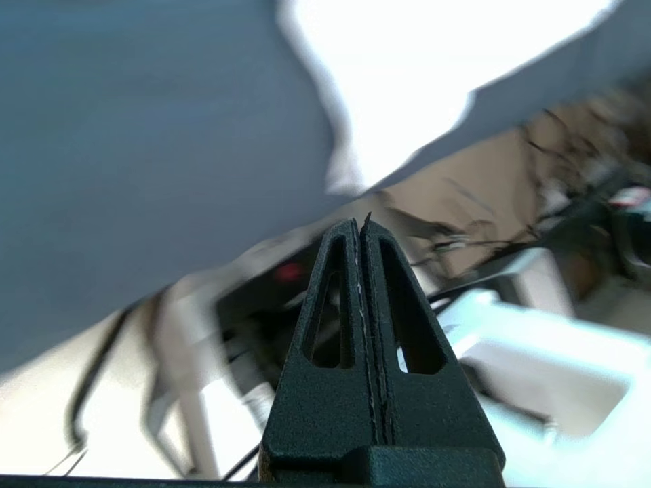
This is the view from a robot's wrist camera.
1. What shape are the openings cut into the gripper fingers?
Long and tapered, roughly triangular
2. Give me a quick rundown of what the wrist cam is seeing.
Two black gripper fingers are closed together in the foreground. Behind them is a blurry, tilted view with a large dark blue-grey surface and a bright white patch at the top. Lower down there's a white bin on the right, with cables and dark equipment in the background.
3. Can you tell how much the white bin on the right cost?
Can't tell its price from a photo
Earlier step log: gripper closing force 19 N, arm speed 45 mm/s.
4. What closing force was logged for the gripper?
19 N
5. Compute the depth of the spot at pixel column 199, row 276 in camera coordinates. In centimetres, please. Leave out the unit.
34.1
